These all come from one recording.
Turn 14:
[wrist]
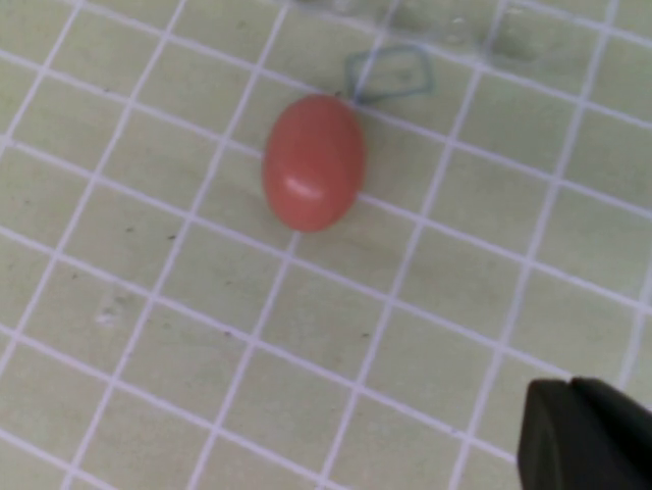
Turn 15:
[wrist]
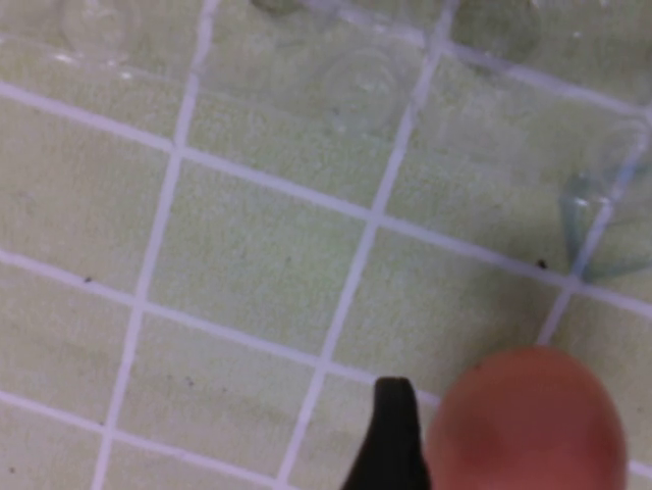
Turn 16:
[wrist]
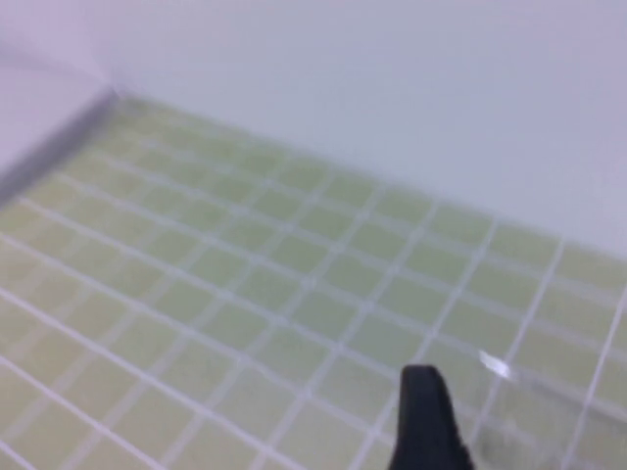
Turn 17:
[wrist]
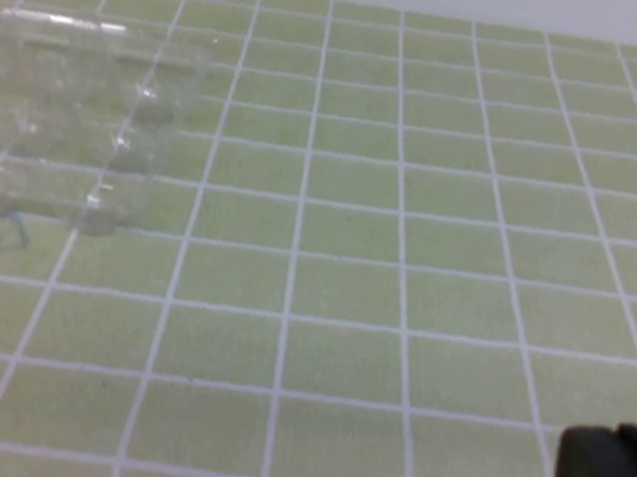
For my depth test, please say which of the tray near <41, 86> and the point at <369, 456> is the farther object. the tray near <41, 86>
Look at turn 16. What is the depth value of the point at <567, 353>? approximately 36 centimeters
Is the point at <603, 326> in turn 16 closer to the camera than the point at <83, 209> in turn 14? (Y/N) N
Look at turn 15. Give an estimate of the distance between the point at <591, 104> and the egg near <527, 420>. approximately 7 centimeters
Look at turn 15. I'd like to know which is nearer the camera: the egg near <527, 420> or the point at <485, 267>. the egg near <527, 420>
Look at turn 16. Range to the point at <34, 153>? approximately 53 centimeters
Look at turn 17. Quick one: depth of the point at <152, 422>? approximately 28 centimeters
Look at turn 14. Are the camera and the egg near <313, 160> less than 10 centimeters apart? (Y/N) N
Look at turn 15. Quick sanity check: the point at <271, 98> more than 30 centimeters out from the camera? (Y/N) N
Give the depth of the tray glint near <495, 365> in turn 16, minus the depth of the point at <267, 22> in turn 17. -17 centimeters
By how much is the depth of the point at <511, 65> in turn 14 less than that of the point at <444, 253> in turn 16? 15 centimeters
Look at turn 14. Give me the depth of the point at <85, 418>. approximately 26 centimeters
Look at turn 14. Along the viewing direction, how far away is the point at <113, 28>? approximately 30 centimeters
